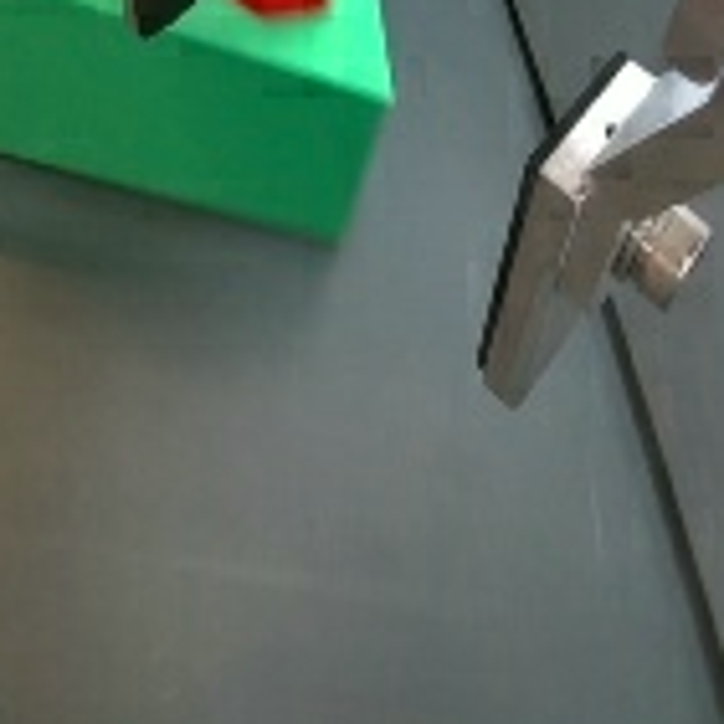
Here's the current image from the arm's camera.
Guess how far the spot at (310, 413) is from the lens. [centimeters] 24.6cm
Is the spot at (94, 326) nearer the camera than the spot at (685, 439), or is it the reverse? The spot at (94, 326)
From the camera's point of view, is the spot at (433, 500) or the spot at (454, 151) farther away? The spot at (454, 151)
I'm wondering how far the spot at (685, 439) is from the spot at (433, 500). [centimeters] 9.4cm
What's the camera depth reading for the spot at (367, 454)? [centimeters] 24.6cm
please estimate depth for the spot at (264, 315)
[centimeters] 25.8cm
